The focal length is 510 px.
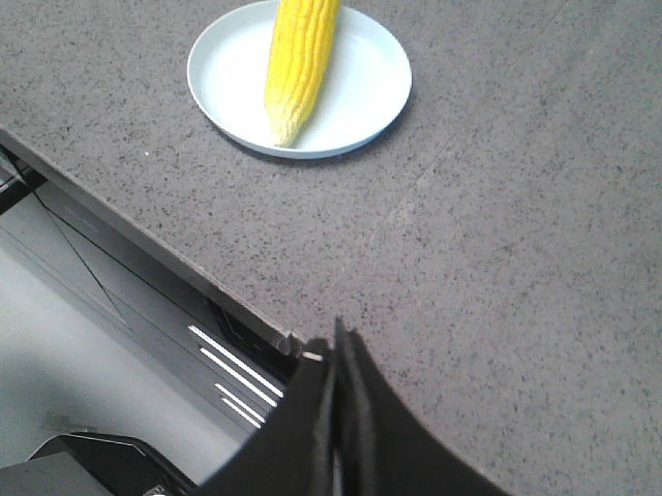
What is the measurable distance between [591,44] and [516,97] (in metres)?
0.118

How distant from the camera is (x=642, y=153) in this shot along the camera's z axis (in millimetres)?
425

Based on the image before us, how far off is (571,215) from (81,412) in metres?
1.083

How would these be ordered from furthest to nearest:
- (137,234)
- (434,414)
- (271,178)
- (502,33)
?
1. (502,33)
2. (271,178)
3. (137,234)
4. (434,414)

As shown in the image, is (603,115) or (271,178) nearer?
(271,178)

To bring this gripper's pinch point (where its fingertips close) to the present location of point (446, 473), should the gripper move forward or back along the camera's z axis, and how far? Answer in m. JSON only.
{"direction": "back", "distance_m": 0.052}

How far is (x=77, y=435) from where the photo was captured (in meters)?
1.069

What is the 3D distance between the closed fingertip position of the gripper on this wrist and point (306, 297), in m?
0.221

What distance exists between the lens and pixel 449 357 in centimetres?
32.2

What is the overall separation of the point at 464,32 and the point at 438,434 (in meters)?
0.375

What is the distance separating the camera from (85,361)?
115.5cm

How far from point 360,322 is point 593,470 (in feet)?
0.511

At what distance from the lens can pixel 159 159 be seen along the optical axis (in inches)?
15.29

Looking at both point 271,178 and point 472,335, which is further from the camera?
point 271,178

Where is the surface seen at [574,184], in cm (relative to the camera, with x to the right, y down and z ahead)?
(19.4, -4.1, 40.3)

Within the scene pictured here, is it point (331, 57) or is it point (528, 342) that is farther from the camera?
point (331, 57)

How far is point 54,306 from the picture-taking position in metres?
1.213

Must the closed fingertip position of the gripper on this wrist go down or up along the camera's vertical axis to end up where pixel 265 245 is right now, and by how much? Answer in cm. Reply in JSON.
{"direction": "up", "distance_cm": 2.5}

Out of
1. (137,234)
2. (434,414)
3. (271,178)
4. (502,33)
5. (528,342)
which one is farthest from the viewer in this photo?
(502,33)

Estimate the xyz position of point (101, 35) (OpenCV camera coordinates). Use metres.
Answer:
(-0.200, -0.178, 0.456)

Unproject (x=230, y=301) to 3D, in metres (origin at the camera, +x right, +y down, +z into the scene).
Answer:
(-0.065, 0.043, 0.338)

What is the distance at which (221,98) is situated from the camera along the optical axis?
0.419m

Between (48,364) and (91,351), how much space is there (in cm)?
9.3

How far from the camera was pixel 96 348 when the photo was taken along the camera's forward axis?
1.170 metres

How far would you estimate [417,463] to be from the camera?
67mm

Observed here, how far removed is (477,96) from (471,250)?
0.159 m

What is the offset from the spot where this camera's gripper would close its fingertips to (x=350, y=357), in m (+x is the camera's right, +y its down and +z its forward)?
(0.001, -0.008, -0.016)
